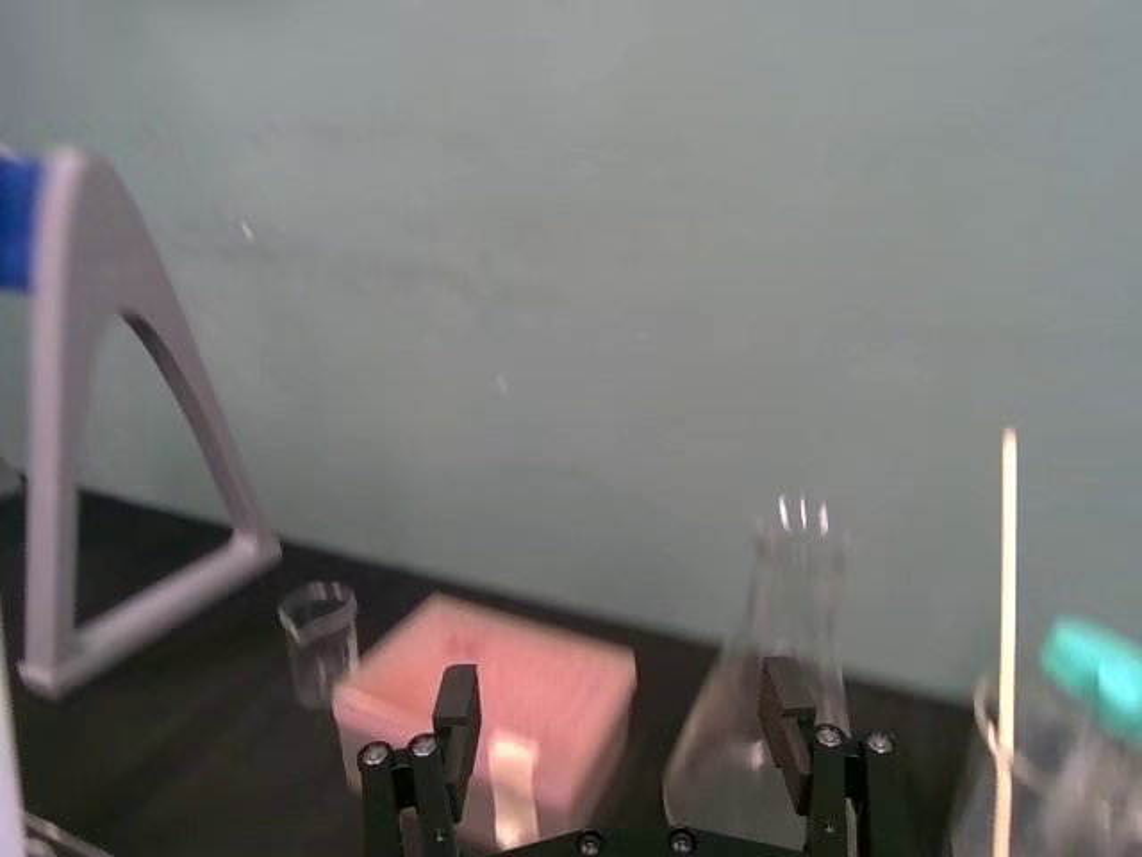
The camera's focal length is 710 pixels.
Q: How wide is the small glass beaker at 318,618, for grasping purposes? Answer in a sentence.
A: That'd be about 3.4 centimetres.
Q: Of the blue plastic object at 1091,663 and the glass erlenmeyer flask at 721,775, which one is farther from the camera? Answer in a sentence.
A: I'd go with the glass erlenmeyer flask.
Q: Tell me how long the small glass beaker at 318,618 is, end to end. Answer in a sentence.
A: It's 6.5 centimetres long.
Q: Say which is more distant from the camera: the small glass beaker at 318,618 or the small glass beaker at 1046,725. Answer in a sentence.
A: The small glass beaker at 318,618 is further.
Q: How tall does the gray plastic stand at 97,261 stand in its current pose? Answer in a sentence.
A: It stands 26.3 centimetres high.
